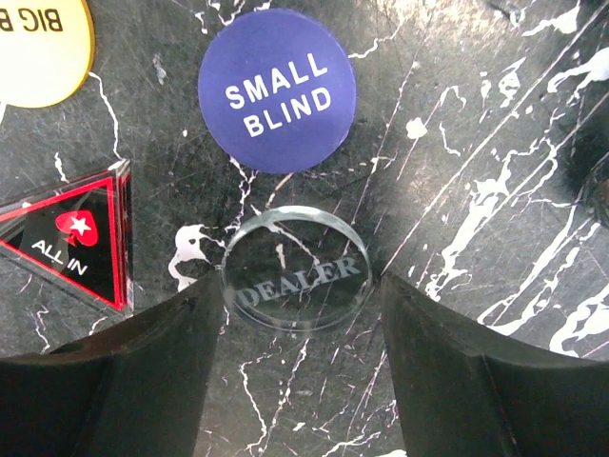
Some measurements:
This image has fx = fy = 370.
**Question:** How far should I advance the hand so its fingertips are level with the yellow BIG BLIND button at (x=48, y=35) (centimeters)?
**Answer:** The yellow BIG BLIND button at (x=48, y=35): 3 cm.

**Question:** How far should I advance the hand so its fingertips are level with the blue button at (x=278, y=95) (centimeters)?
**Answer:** The blue button at (x=278, y=95): 2 cm.

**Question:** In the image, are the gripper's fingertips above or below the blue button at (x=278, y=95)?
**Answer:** The gripper's fingertips appear below the blue button at (x=278, y=95) in the image.

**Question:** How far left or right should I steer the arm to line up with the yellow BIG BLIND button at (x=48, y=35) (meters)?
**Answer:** Probably 0.07 m left.

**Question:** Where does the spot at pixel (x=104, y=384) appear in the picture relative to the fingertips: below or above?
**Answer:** The spot at pixel (x=104, y=384) appears below the fingertips in the picture.

